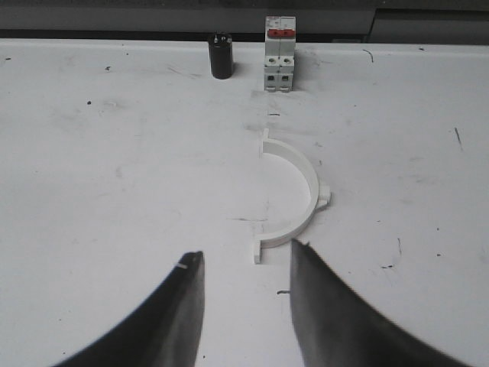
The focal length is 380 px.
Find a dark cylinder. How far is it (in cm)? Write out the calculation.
Position in the image: (219, 41)
Edges: (219, 32), (222, 78)
Apparent size = √((222 − 219)² + (78 − 32)²) = 46 px
True size ≈ 5.6 cm
Depth = focal length × true size / apparent size = 380 × 5.6 / 46 = 46.3 cm
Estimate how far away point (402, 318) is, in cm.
32.6
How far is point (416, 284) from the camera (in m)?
0.34
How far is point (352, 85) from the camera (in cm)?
48.1
